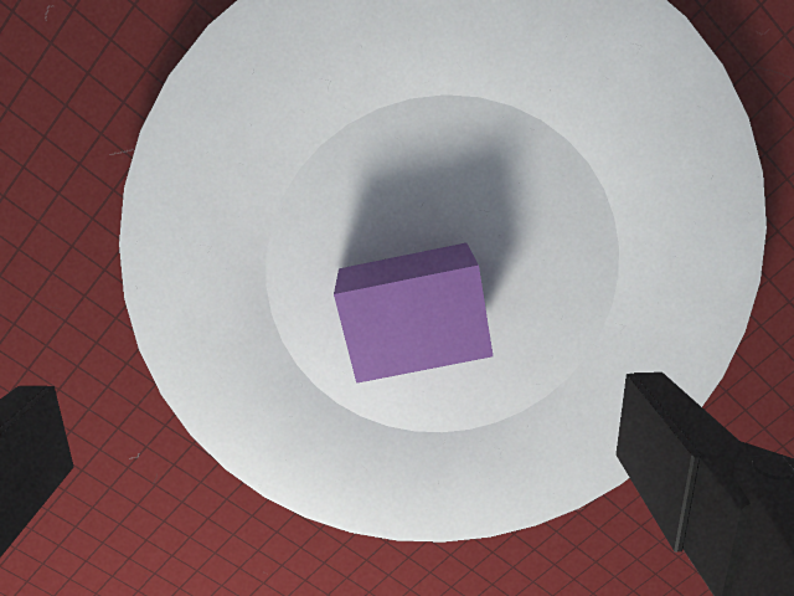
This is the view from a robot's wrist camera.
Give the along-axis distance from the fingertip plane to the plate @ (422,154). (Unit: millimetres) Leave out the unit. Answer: 141
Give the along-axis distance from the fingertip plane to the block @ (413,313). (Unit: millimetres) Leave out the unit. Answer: 110
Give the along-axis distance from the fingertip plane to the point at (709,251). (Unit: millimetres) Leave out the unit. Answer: 135
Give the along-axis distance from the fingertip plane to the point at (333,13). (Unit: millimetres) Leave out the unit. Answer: 131
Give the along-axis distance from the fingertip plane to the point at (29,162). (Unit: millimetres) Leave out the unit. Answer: 142
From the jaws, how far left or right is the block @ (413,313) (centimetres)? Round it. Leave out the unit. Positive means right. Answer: 2
